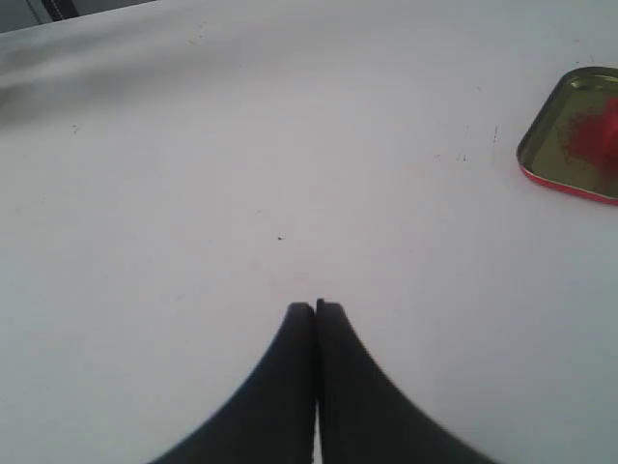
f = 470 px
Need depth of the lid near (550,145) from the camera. Approximately 33.0 cm.
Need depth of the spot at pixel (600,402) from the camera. Approximately 21.6 cm.
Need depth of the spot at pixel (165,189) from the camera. Approximately 38.0 cm.
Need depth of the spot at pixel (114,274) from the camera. Approximately 33.0 cm.
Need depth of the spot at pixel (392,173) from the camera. Approximately 34.6 cm.
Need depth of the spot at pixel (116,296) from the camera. Approximately 31.6 cm.
